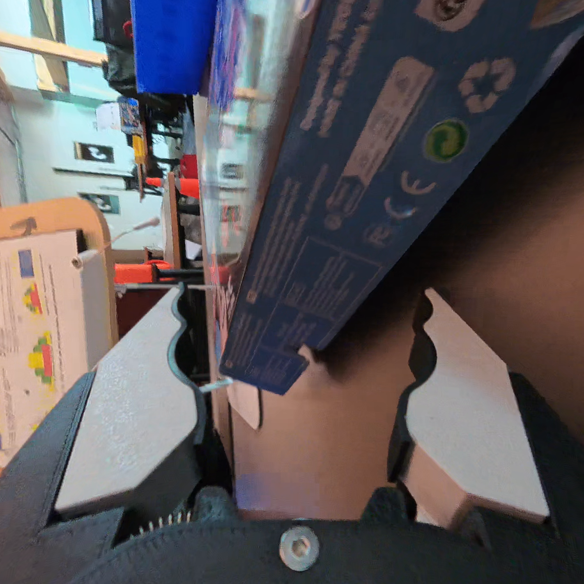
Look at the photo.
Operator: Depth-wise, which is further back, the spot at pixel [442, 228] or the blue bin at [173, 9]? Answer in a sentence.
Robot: Of the spot at pixel [442, 228] and the blue bin at [173, 9], the one sitting further away is the blue bin at [173, 9].
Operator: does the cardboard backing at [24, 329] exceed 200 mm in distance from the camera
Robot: Yes.
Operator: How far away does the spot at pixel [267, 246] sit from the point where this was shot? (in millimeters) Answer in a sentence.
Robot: Seen from the camera, the spot at pixel [267, 246] lies at a depth of 128 mm.
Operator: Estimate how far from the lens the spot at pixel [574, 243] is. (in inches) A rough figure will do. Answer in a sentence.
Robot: The spot at pixel [574, 243] appears at a camera distance of 4 in.
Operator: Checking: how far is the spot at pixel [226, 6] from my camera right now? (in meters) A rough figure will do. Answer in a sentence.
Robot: The range from the camera to the spot at pixel [226, 6] is 0.19 m.
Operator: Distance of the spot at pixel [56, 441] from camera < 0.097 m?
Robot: Yes.
